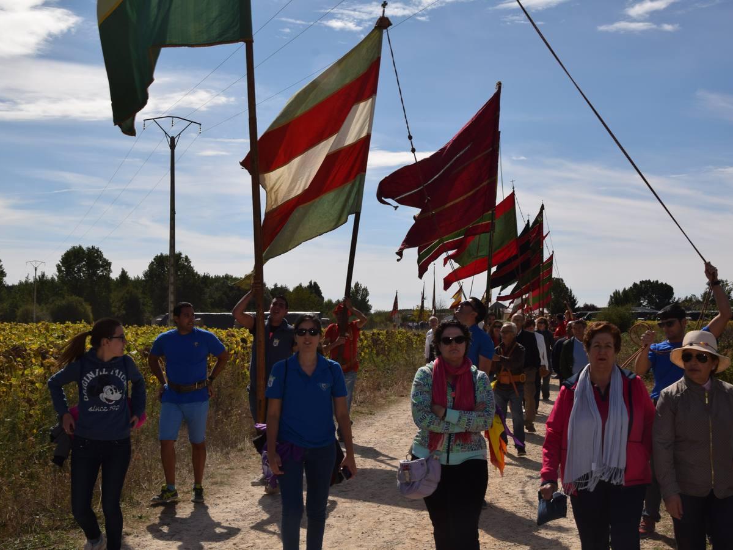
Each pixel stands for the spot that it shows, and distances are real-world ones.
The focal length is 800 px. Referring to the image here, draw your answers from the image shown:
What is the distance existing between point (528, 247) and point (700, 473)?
20562 mm

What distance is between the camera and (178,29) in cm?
699

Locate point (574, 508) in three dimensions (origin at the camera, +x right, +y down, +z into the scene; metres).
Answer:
(1.25, 1.41, 4.84)

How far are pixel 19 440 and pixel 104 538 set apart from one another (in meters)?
3.01

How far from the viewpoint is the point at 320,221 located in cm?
865

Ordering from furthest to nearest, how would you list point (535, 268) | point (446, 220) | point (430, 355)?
point (535, 268) → point (446, 220) → point (430, 355)

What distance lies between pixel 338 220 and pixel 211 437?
13.6 feet

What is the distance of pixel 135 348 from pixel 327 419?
854 centimetres

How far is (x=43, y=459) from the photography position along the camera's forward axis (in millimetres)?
8510

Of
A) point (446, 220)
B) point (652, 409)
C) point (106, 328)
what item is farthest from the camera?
point (446, 220)

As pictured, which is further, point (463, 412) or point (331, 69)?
point (331, 69)

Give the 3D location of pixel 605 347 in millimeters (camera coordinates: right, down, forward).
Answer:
(1437, 435, 4820)

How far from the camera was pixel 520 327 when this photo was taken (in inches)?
508

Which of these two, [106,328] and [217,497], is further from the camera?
[217,497]

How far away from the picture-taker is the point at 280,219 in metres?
8.49

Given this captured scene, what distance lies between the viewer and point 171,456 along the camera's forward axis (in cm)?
772

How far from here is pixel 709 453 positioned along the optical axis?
15.4 feet

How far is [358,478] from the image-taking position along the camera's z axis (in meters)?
9.45

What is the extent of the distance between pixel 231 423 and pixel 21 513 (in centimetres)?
517

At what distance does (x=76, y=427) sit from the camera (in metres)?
5.91

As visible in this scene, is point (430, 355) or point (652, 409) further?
point (430, 355)

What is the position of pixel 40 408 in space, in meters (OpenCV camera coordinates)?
(-3.76, 1.54, 9.28)

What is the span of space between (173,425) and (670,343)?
15.1ft
